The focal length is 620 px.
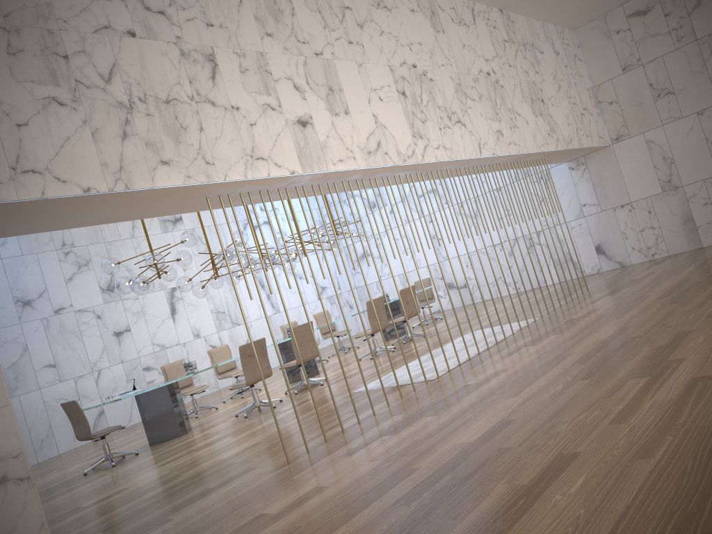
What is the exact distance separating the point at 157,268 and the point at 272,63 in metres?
4.10

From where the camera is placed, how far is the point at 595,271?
1338 cm

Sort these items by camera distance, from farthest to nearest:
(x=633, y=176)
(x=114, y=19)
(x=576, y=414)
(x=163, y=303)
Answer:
(x=163, y=303) > (x=633, y=176) > (x=114, y=19) > (x=576, y=414)

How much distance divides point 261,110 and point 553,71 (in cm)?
749

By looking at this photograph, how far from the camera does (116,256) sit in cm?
1295

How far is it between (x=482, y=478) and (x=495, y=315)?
8.17 metres

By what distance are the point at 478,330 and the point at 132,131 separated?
681 cm

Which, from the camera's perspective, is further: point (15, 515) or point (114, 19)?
point (114, 19)

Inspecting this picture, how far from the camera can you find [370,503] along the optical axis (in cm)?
381

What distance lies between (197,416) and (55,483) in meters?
2.56

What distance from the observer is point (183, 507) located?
5.04 meters

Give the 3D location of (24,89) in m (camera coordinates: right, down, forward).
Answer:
(-2.27, -1.22, 4.23)

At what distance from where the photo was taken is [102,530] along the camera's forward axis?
201 inches

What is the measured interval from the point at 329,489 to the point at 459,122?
5.63 metres

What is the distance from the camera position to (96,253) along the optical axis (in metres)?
12.7

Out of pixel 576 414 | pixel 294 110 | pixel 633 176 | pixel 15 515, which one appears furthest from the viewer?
pixel 633 176

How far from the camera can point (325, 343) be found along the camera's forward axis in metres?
16.6

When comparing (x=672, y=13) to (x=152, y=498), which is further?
(x=672, y=13)

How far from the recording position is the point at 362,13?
24.2 ft

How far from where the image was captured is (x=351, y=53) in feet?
23.1

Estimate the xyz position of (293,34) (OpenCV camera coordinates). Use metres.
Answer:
(-0.64, -2.41, 6.39)

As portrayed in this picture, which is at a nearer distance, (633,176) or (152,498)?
(152,498)

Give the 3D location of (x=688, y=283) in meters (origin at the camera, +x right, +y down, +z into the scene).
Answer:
(4.47, 0.22, 8.30)
